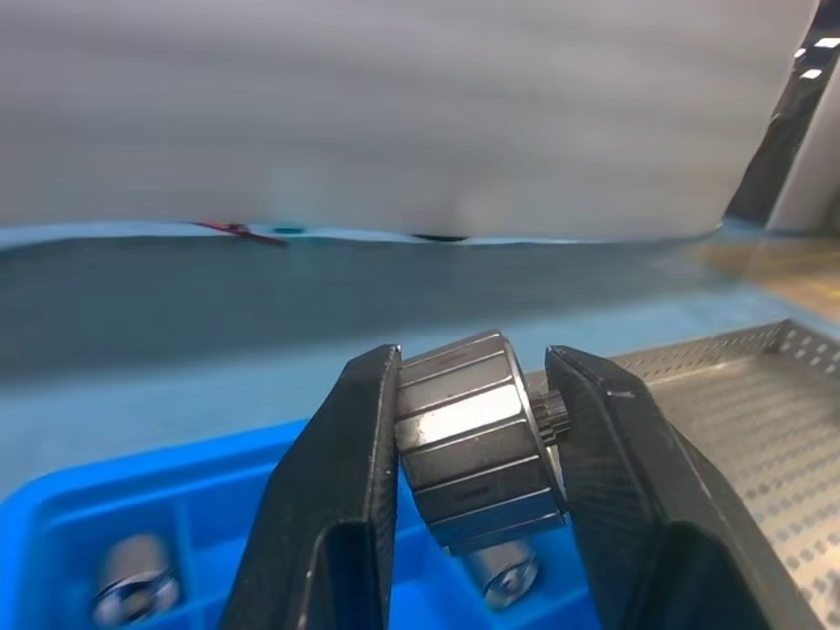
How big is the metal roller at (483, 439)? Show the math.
Actual size ≈ 3.6 cm
Opposite edges: (452, 344), (517, 539)
Apparent size = √((517 - 452)² + (539 - 344)²) = 206 px
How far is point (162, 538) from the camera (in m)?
0.223
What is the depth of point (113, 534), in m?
0.214
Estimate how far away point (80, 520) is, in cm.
20.6
